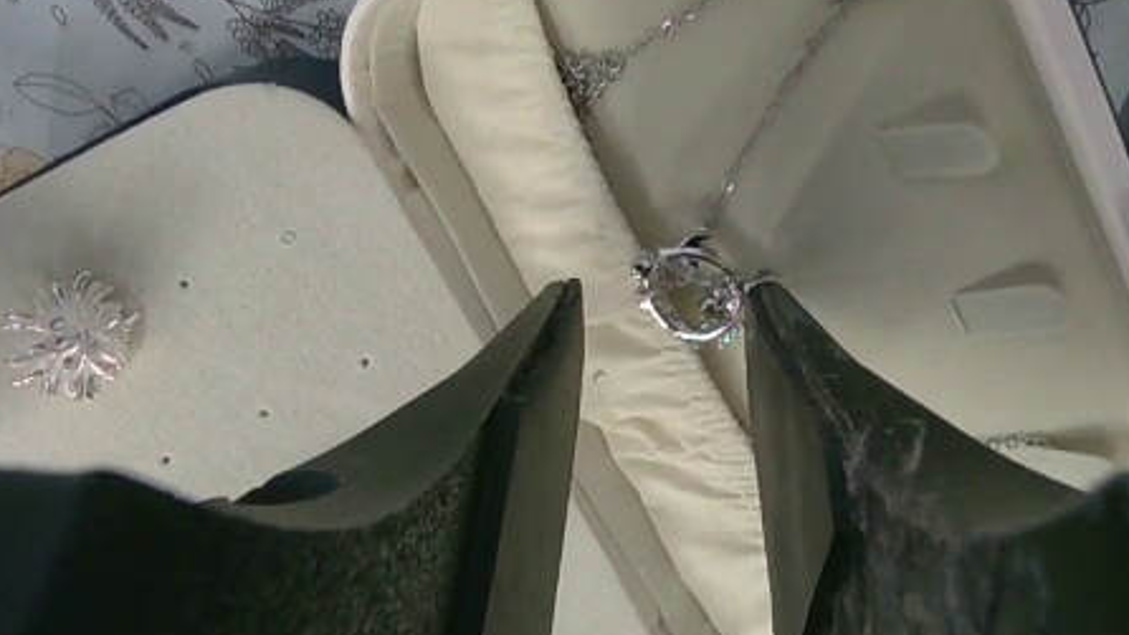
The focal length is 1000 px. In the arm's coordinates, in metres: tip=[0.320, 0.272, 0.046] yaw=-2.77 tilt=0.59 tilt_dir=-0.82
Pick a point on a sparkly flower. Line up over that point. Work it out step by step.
Sparkly flower: at (79, 330)
Where the gripper would land: (682, 272)
Error right in the image ≈ -0.098 m
Error up in the image ≈ -0.011 m
Image right, in the arm's axes = (cos(yaw), sin(yaw)) = (cos(-2.77), sin(-2.77)) = (-0.932, -0.363)
Image up, in the arm's axes = (-sin(yaw), cos(yaw)) = (0.363, -0.932)
Move = error right · image right + error up · image up = -0.098 · (-0.932, -0.363) + (-0.011) · (0.363, -0.932) = (0.087, 0.046) m
New position = tip + move = (0.320, 0.272) + (0.087, 0.046) = (0.407, 0.318) m
Distance to move = √(0.087² + 0.046²) = 0.098 m
Lined up already (within 0.02 m)? 0.098 ≥ 0.02, so no
